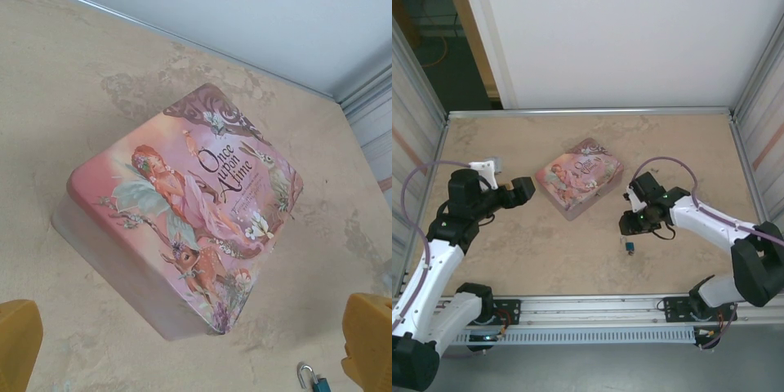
(1) In the wrist camera image, what side-to-side and up-down translation aligns the tool tip with the padlock seen at (312, 378)? A rough figure will do. Don't use digits.
Solution: Fifteen centimetres right, thirty centimetres down.
(2) Along the gripper's pointing direction, would the padlock seen at (312, 378) lie beyond a 14 centimetres advance?
Solution: Yes.
